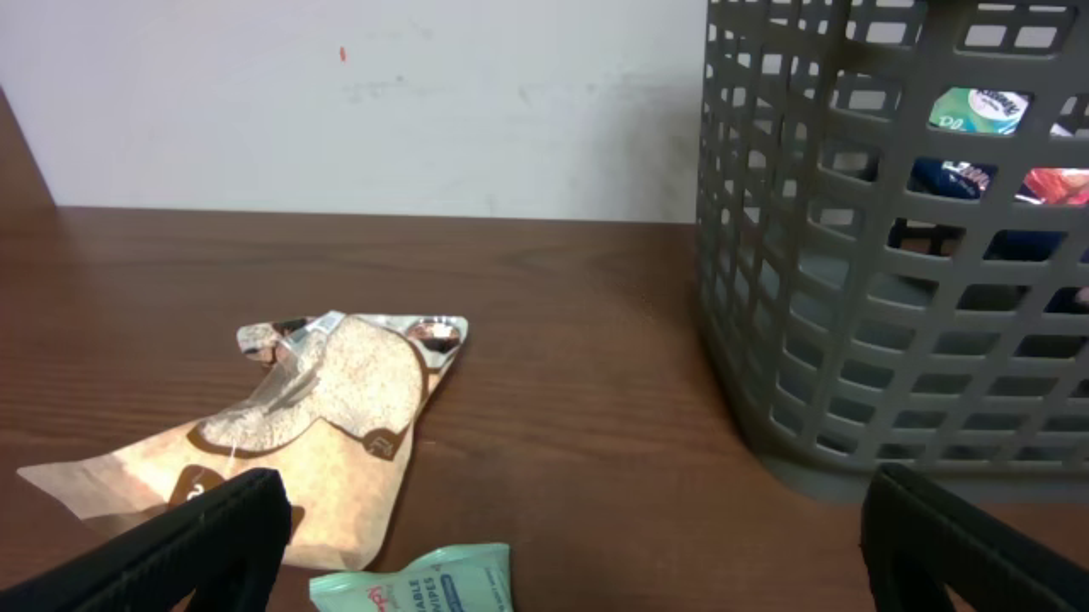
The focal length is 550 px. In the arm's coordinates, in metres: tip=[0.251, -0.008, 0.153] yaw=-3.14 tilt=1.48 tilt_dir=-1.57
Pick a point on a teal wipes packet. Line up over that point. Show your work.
Teal wipes packet: at (455, 580)
Going straight down, the gripper lands: below the image
Gap right in the image: about -0.034 m
Gap up in the image: about 0.071 m
Image right, in the arm's axes = (cos(yaw), sin(yaw)) = (cos(-3.14), sin(-3.14)) = (-1.000, -0.002)
Image up, in the arm's axes = (-sin(yaw), cos(yaw)) = (0.002, -1.000)
Move = gap right * image right + gap up * image up = -0.034 * (-1.000, -0.002) + 0.071 * (0.002, -1.000) = (0.034, -0.071) m
New position = tip + move = (0.251, -0.008) + (0.034, -0.071) = (0.285, -0.079) m
Distance to move = sqrt(0.034^2 + (-0.071)^2) = 0.079 m
Already lined up (within 0.02 m)? 0.079 >= 0.02, so no
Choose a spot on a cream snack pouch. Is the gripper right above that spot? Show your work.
Cream snack pouch: at (319, 427)
Going straight down, the gripper lands: below the image
Gap right in the image: about -0.125 m
Gap up in the image: about 0.164 m
Image right, in the arm's axes = (cos(yaw), sin(yaw)) = (cos(-3.14), sin(-3.14)) = (-1.000, -0.002)
Image up, in the arm's axes = (-sin(yaw), cos(yaw)) = (0.002, -1.000)
Move = gap right * image right + gap up * image up = -0.125 * (-1.000, -0.002) + 0.164 * (0.002, -1.000) = (0.125, -0.164) m
New position = tip + move = (0.251, -0.008) + (0.125, -0.164) = (0.376, -0.172) m
Distance to move = sqrt(0.125^2 + (-0.164)^2) = 0.206 m
Lined up (within 0.02 m)? 0.206 >= 0.02, so no
